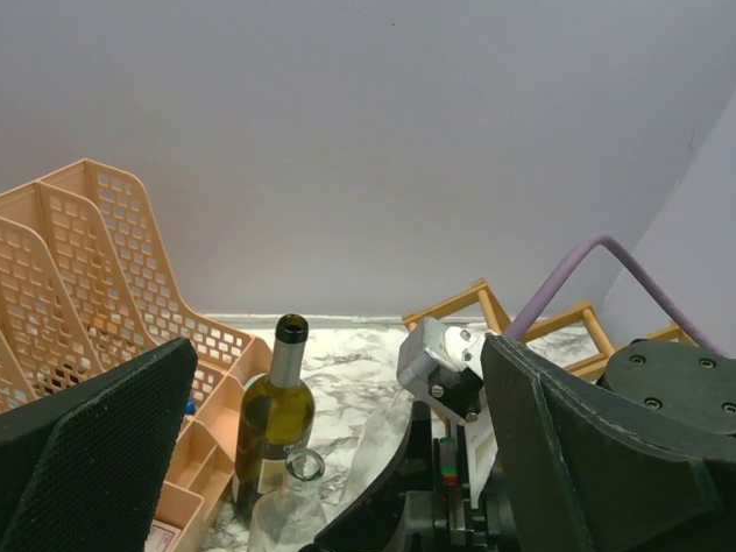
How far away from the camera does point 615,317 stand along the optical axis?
109.2 centimetres

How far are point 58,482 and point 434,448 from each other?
0.643 feet

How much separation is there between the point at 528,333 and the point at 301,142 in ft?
1.370

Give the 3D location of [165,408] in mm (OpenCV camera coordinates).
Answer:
(-50, 33, 124)

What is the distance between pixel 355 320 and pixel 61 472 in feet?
2.783

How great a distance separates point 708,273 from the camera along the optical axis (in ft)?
2.925

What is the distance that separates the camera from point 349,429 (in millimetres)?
722

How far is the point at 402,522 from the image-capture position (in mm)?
216

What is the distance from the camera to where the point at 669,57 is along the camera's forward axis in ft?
2.587

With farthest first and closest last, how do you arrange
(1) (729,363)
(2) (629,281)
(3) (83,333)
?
1. (2) (629,281)
2. (3) (83,333)
3. (1) (729,363)

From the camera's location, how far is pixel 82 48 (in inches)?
22.95

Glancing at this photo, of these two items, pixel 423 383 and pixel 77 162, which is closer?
pixel 423 383

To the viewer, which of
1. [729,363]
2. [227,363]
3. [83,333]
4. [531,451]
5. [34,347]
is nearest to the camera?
[531,451]

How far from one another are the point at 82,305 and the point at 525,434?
67.9cm

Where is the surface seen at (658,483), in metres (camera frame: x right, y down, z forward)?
(0.038, 0.027, 0.065)

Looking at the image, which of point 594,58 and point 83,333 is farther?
point 594,58

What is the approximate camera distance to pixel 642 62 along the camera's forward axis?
0.781m

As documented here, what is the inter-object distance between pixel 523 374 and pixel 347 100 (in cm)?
64.5

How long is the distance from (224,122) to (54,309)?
31.4cm

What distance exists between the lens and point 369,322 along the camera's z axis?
931 mm

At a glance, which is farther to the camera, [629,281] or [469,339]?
[629,281]

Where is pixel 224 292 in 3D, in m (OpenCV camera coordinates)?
(-0.241, 0.029, 0.843)

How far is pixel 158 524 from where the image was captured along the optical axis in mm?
528
